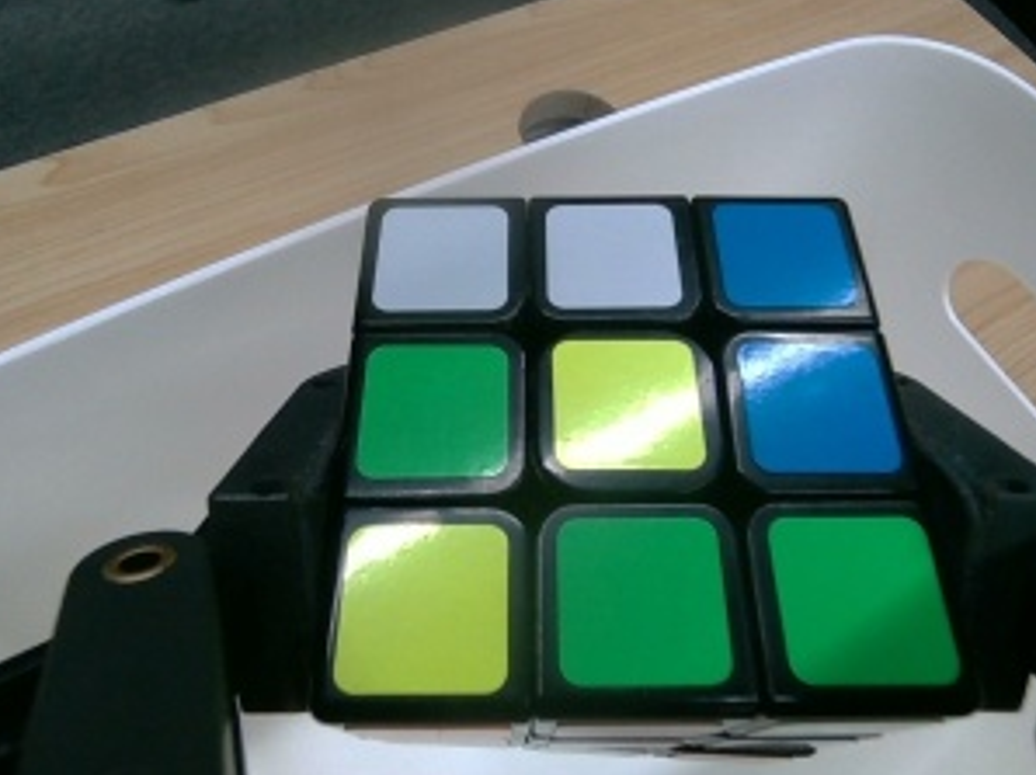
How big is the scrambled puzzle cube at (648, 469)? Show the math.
True span ≈ 5.9 cm
Edges: (342, 469), (912, 469)
Span in pixels = 912 - 342 = 570 px
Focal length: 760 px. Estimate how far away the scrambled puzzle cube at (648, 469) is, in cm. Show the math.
Distance = focal length * true span / span in pixels = 760 * 5.9 / 570 = 7.9 cm
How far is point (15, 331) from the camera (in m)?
0.288
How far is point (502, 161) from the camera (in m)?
0.149
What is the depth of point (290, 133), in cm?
34.1
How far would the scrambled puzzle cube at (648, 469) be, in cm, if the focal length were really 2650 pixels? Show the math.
Distance = focal length * true span / span in pixels = 2650 * 5.9 / 570 = 27.4 cm
